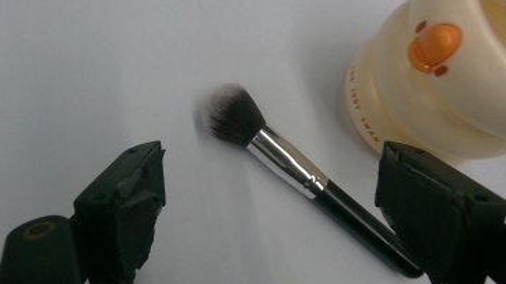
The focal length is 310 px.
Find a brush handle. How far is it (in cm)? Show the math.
Pixel: (334, 202)
Edge pixels: (323, 192), (421, 274)
Size in the image = √((421 − 323)² + (274 − 192)²) = 128 px
True size ≈ 7.6 cm
Distance from the camera = focal length × true size / size in the image = 310 × 7.6 / 128 = 18.4 cm
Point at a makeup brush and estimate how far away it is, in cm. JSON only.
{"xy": [234, 118], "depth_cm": 17.6}
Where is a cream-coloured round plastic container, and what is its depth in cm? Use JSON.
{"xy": [442, 86], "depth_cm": 13.4}
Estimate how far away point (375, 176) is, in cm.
20.4
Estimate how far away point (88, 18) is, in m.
0.20
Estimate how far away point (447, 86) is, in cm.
13.3
